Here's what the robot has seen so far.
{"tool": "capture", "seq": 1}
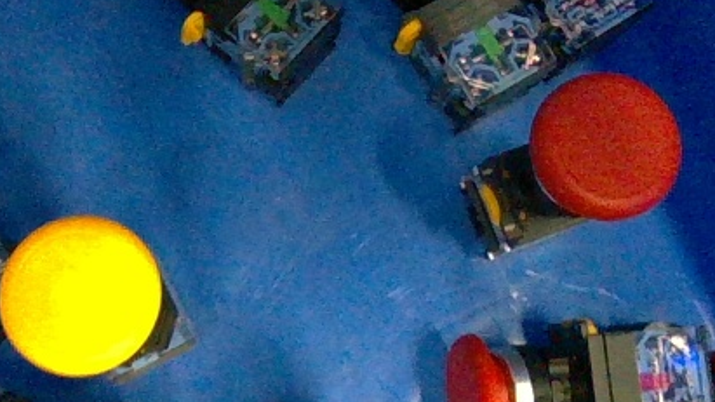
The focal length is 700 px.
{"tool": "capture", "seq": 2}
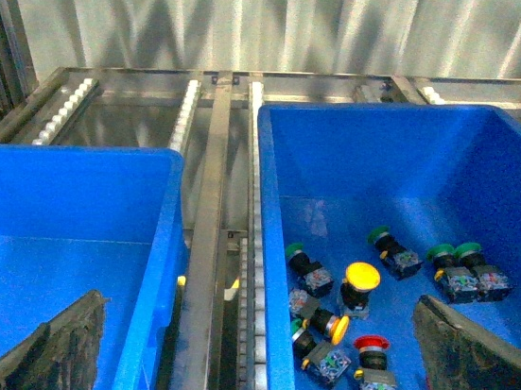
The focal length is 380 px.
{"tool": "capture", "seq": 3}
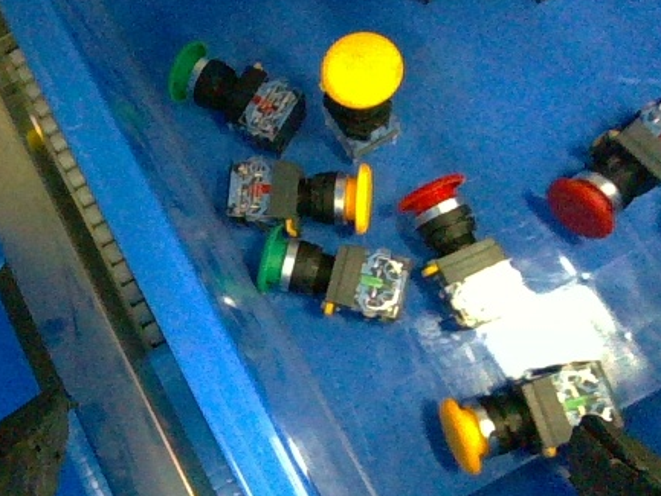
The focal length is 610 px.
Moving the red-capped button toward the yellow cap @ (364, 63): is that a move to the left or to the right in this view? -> left
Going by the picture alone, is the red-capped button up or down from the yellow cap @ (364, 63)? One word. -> down
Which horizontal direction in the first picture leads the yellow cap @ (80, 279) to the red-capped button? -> right
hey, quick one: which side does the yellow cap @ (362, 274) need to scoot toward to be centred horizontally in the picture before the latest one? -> left
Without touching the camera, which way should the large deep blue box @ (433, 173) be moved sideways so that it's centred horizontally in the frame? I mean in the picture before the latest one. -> left
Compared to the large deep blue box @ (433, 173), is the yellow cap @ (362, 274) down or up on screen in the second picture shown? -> down
